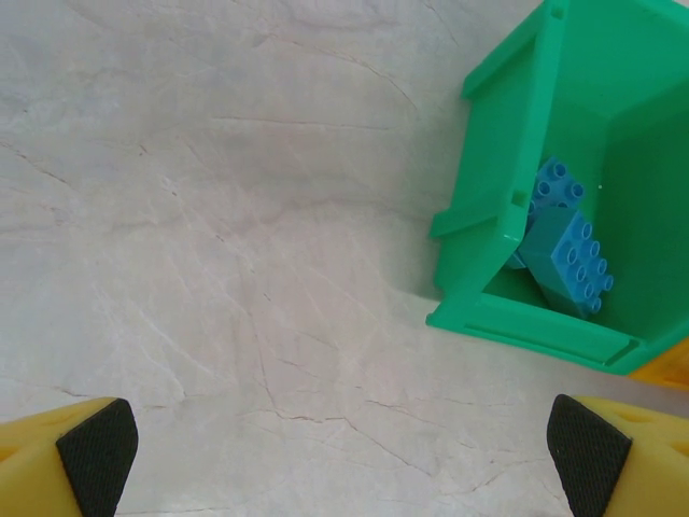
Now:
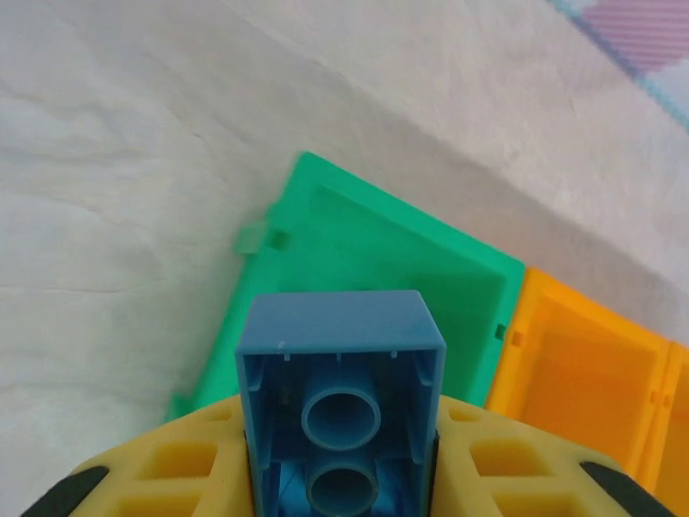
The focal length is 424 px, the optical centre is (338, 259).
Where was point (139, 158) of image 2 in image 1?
[392, 26]
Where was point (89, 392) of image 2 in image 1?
[379, 208]
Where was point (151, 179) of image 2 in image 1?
[402, 41]
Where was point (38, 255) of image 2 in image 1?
[332, 100]
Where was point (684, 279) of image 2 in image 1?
out of view
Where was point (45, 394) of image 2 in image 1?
[348, 208]
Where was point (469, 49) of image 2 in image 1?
out of view
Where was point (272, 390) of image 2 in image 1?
on the gripper
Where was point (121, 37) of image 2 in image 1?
out of view
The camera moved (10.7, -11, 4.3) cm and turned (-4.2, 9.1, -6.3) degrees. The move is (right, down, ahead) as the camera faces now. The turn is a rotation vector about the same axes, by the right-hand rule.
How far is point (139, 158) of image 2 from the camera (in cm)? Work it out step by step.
Same point in image 1: (392, 26)
Lens distortion: small
Without the rotation = (392, 26) rotated by (4.2, -9.1, 6.3) degrees = (353, -9)
Parallax in x = 353 - 139 = 214 px
Pixels from centre = 353 - 338 = 15 px
Depth = (focal length * move right - pixels from centre * move ahead) / parallax = (424 * 10.7 - 15 * 4.3) / 214 = (4536.8 - 64.5) / 214 = 4472.3 / 214 = 20.9 cm
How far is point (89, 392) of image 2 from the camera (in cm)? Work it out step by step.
Same point in image 1: (379, 208)
Lens distortion: small
Without the rotation = (379, 208) rotated by (4.2, -9.1, 6.3) degrees = (319, 178)
Parallax in x = 319 - 89 = 230 px
Pixels from centre = 319 - 338 = -19 px
Depth = (focal length * move right - pixels from centre * move ahead) / parallax = (424 * 10.7 - (-19) * 4.3) / 230 = (4536.8 - (-81.7)) / 230 = 4618.5 / 230 = 20.1 cm
